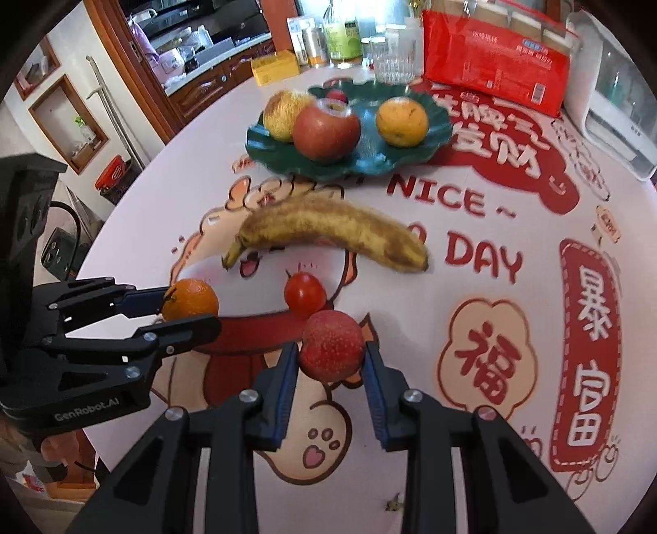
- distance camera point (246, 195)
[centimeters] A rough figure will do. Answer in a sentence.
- The range from the camera to point (246, 195) is 24 cm.
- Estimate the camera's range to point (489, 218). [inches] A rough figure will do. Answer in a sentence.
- Seen from the camera, point (489, 218) lies at a depth of 7 in.
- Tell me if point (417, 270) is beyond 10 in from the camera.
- No.
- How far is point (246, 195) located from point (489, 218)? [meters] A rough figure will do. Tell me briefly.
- Straight-line distance, point (246, 195) to point (489, 218): 0.24 m.
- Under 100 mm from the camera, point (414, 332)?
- No.
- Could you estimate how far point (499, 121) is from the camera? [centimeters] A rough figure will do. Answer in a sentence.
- The distance between the lens and point (499, 121) is 25 cm.
